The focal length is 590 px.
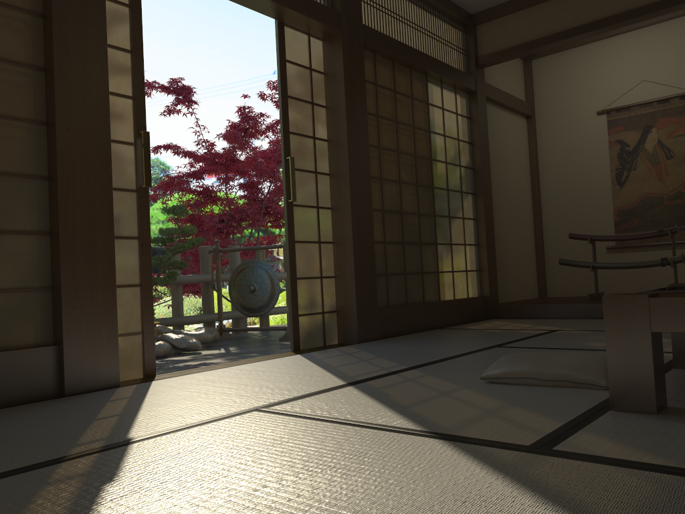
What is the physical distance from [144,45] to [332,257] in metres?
7.48

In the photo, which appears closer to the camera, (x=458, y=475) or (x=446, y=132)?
(x=458, y=475)

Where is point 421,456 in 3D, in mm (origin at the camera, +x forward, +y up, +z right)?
(1442, -485, 193)

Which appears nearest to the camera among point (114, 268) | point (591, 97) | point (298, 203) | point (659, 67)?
point (114, 268)

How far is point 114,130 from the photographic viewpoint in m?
3.08

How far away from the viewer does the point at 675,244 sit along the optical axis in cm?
594

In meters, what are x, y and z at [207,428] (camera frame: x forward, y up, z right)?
(1.85, -0.53, -0.42)

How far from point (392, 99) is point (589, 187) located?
2.89 metres

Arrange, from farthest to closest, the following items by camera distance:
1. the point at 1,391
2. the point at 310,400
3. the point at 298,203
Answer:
the point at 298,203 > the point at 1,391 > the point at 310,400

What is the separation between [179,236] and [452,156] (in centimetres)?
264

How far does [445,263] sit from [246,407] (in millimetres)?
3452

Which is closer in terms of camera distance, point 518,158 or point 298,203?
point 298,203

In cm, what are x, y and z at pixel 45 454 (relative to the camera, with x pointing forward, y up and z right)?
(164, -55, -82)

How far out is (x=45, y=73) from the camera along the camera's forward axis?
2706mm

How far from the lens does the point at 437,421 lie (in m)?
1.78

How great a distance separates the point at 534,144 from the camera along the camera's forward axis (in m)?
6.83

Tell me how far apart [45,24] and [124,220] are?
3.19ft

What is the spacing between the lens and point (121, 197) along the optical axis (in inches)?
121

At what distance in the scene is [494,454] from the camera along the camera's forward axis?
143 cm

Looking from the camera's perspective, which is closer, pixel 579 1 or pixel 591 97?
pixel 579 1

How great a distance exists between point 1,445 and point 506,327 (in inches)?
148

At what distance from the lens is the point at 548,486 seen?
3.93 feet

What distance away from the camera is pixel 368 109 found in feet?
15.0
